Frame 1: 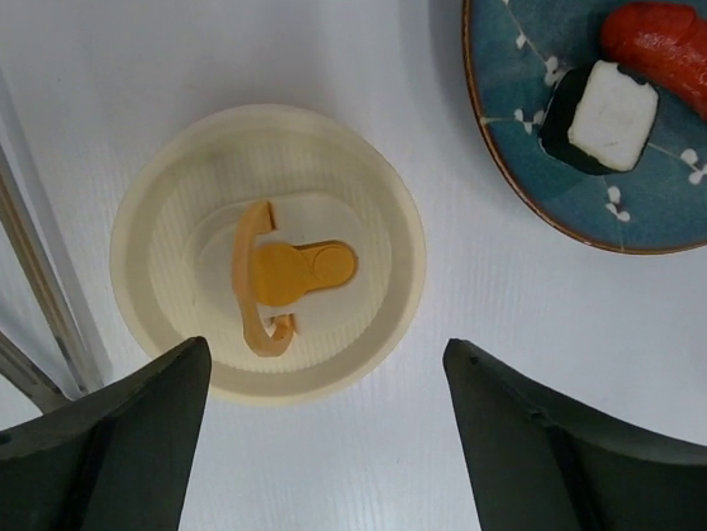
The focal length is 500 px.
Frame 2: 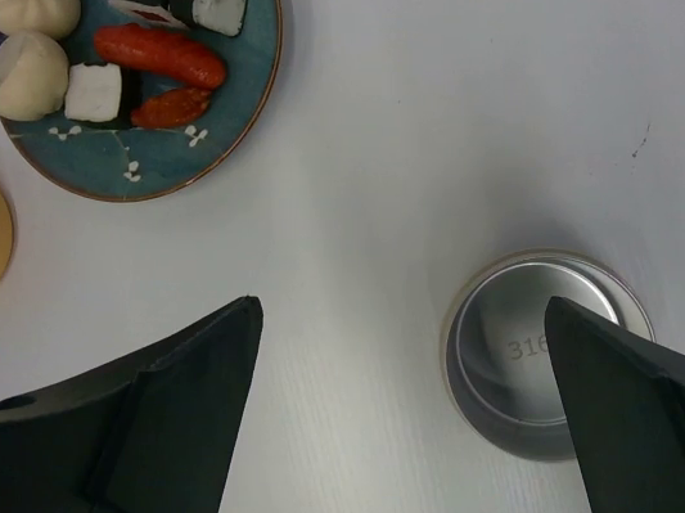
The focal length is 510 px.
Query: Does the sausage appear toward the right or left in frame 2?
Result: left
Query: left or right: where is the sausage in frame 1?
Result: right
